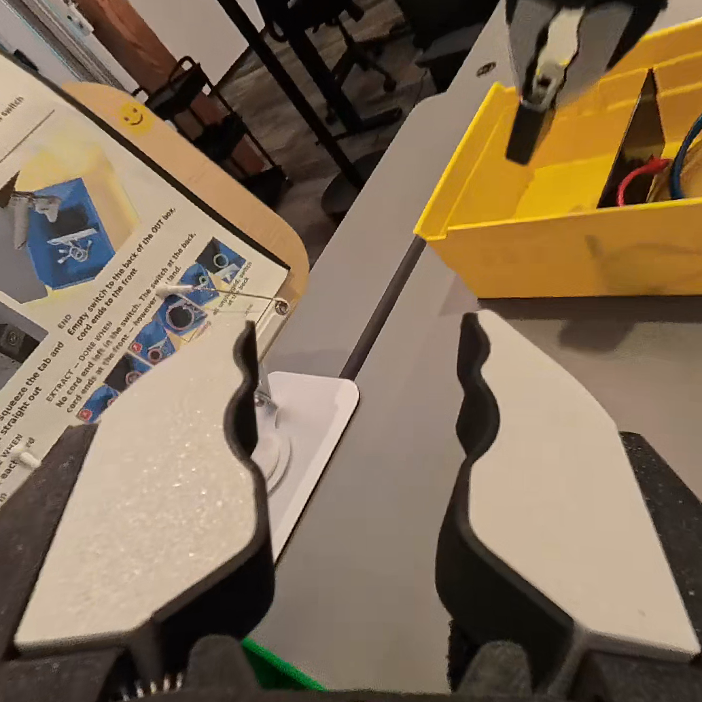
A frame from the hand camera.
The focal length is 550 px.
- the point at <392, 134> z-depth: 2.540 meters.
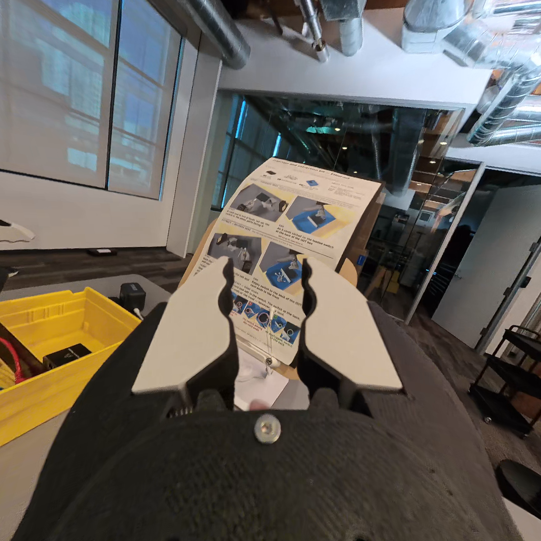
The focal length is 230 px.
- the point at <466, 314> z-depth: 3.533 meters.
